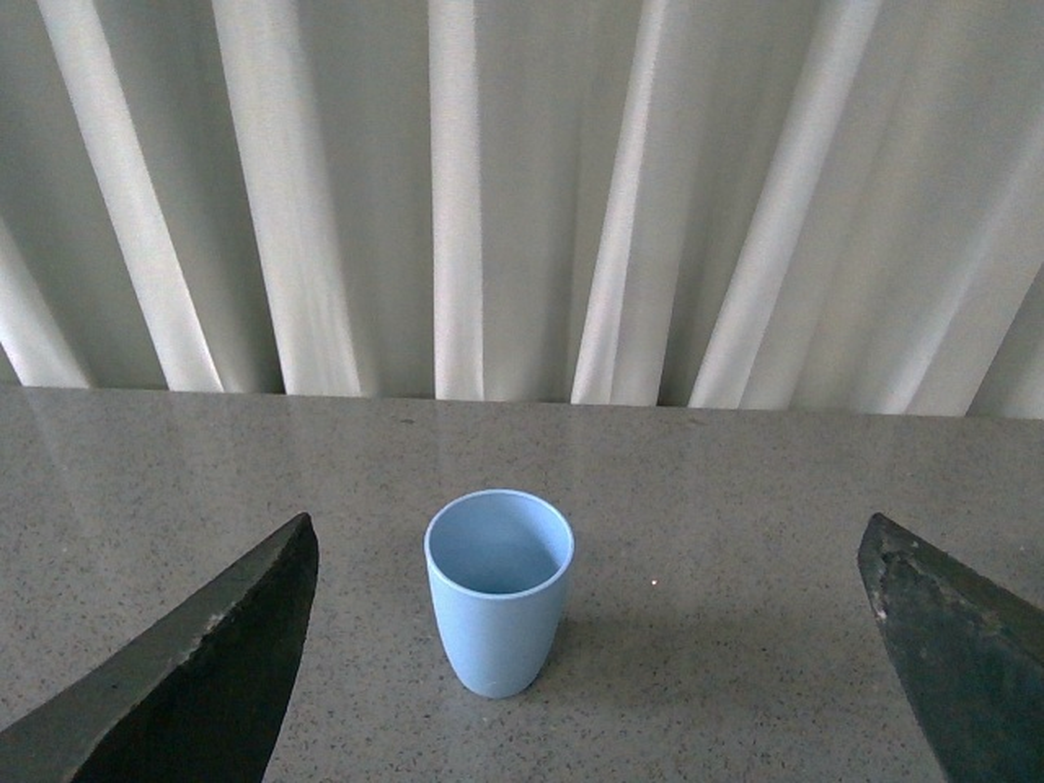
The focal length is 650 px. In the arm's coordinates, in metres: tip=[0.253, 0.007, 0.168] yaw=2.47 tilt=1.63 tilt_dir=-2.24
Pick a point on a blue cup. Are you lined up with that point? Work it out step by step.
Blue cup: at (498, 545)
Spot straight below the gripper: below the picture
Error right in the picture ≈ -0.016 m
Error up in the picture ≈ 0.230 m
Picture right, in the arm's axes = (cos(yaw), sin(yaw)) = (cos(2.47), sin(2.47)) = (-0.783, 0.622)
Picture up, in the arm's axes = (-sin(yaw), cos(yaw)) = (-0.622, -0.783)
Move = error right · picture right + error up · picture up = -0.016 · (-0.783, 0.622) + 0.230 · (-0.622, -0.783) = (-0.131, -0.190) m
Goal = tip + move = (0.253, 0.007) + (-0.131, -0.190) = (0.122, -0.183) m
Distance to move = √((-0.131)² + (-0.190)²) = 0.231 m
Lined up (within 0.02 m)? 0.231 ≥ 0.02, so no
